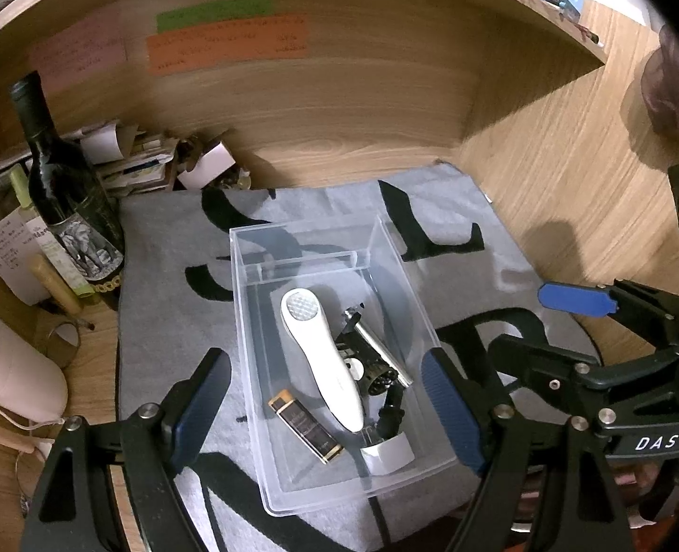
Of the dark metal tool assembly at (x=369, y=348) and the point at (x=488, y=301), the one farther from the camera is the point at (x=488, y=301).
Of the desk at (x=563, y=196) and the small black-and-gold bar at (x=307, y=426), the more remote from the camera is the desk.
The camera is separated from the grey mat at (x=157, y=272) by 29.6 centimeters.
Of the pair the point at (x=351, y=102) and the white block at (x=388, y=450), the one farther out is the point at (x=351, y=102).
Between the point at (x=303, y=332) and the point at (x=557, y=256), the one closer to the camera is the point at (x=303, y=332).
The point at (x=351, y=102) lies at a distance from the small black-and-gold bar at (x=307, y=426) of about 42.9 centimeters.
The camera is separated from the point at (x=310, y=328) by 26.4 centimeters.
